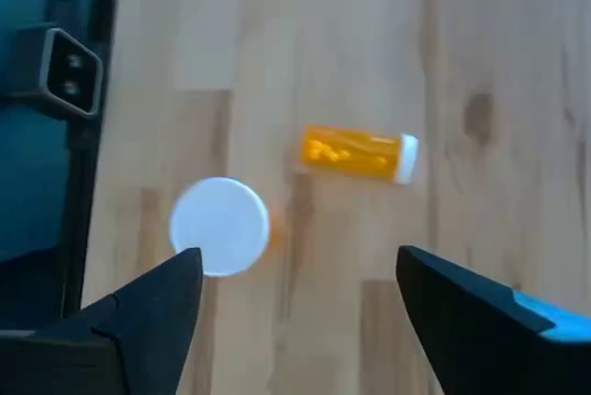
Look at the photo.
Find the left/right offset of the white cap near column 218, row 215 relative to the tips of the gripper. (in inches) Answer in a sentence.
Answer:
Measured sideways from the fingers, the position of the white cap near column 218, row 215 is 1.4 in left.
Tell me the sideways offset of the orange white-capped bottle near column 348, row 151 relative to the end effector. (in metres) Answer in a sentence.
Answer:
Measured sideways from the fingers, the position of the orange white-capped bottle near column 348, row 151 is 0.035 m right.
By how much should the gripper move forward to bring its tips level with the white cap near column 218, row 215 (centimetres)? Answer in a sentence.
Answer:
The approach depth from the fingertips to the white cap near column 218, row 215 is about 5.2 cm.
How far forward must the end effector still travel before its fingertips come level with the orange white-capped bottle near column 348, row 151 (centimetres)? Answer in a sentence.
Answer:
Counting only the direction the gripper points, the orange white-capped bottle near column 348, row 151 is ahead of the jaw tips by 11.5 cm.
